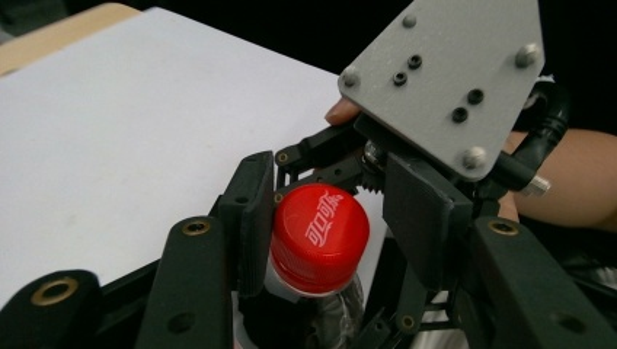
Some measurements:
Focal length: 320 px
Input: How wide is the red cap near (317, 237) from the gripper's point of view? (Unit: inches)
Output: 1.1 inches
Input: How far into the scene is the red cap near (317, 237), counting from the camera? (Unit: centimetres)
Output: 9.5 centimetres
